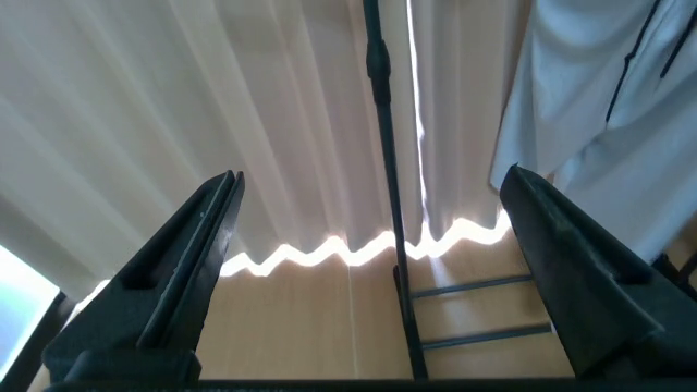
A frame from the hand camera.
- Which is at a greater distance from the camera, pixel (335, 355) or pixel (284, 51)? Return JSON.
- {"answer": "pixel (335, 355)"}
- Which is at a greater distance from the camera, pixel (468, 117) or pixel (84, 270)? Return JSON.
- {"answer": "pixel (84, 270)"}
- Which is at a greater distance from the camera, pixel (276, 105) or pixel (217, 345)? Return JSON.
- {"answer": "pixel (217, 345)"}
- How far away does pixel (442, 237) sit from the point where this was shot? In centimeters, please. Return JSON.
- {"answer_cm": 116.1}
- What is the Euclidean distance between pixel (284, 51) and pixel (442, 237)? In centimeters, please. Return JSON.
- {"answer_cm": 74.6}
